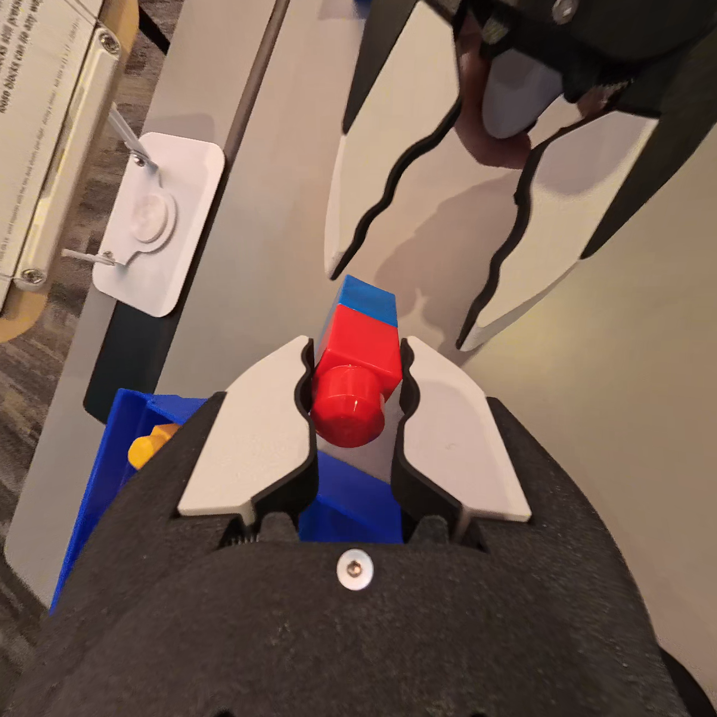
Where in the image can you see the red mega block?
(359,362)

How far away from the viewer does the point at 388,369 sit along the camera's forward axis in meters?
0.112

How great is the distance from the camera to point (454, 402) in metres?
0.091

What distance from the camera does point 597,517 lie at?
0.202ft

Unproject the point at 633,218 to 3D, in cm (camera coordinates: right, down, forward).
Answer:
(21.6, -11.0, 23.6)

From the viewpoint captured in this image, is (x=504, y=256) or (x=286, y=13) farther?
(x=286, y=13)

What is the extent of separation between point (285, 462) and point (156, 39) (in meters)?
1.084

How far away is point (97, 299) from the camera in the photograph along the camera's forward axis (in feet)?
1.399

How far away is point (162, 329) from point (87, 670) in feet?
1.358

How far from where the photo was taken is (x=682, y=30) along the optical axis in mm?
77

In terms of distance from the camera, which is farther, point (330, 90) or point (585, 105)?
point (330, 90)

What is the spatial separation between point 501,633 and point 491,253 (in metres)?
0.279

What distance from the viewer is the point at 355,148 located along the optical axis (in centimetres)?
11.1

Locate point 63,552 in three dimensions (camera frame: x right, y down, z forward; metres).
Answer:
(-0.406, 0.267, 0.414)

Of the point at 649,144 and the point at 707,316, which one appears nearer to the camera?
the point at 649,144

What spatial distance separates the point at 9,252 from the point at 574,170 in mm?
375

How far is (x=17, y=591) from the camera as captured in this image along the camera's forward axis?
5.250 ft

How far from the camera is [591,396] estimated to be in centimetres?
23.7

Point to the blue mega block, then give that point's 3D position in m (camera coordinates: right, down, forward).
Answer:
[368, 300], at (0.005, -0.029, 0.152)
